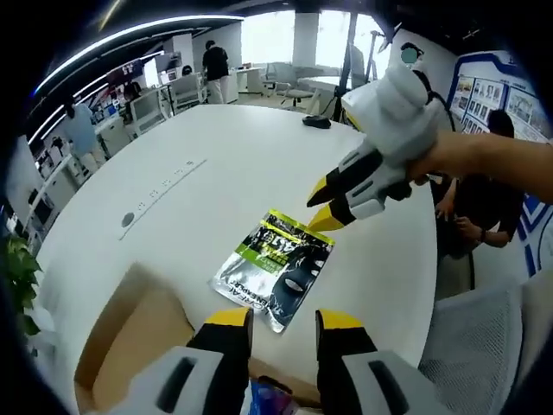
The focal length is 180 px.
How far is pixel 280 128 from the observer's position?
527 mm

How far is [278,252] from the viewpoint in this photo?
26.2 centimetres

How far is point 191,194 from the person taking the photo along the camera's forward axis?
1.097 ft

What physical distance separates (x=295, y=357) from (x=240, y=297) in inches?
4.11

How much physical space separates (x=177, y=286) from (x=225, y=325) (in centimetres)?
19.1

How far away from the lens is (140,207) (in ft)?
1.030

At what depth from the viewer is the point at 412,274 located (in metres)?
0.242

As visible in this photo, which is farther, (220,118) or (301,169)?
(220,118)

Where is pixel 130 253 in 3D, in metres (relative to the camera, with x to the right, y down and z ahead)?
(-0.287, 0.052, 0.245)

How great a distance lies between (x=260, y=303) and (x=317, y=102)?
239.9cm

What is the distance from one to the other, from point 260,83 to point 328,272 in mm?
4410

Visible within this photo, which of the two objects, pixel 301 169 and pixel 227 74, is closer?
pixel 301 169

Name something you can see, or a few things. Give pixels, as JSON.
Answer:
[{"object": "seated person", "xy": [492, 207]}, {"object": "mesh chair", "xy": [484, 337]}, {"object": "brown cardboard shoe box", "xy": [130, 337]}]

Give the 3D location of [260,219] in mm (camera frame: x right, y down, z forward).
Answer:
(-41, -11, 300)

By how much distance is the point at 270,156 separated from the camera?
0.418 meters

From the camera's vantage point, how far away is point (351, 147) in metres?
0.471

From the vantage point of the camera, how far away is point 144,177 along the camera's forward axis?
1.248 feet
